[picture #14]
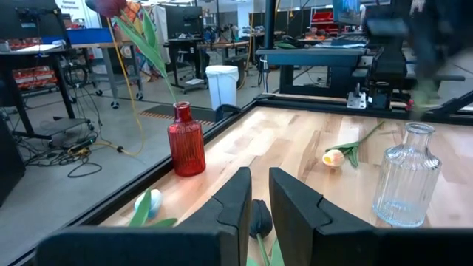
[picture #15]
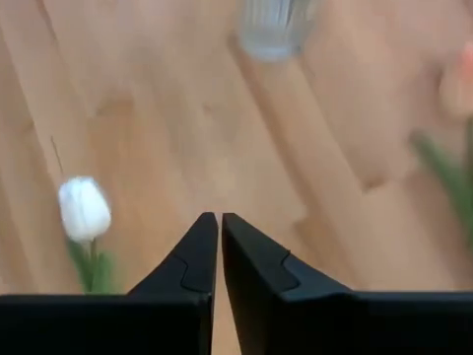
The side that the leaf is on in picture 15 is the right.
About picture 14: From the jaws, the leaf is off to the left as seen in the photo.
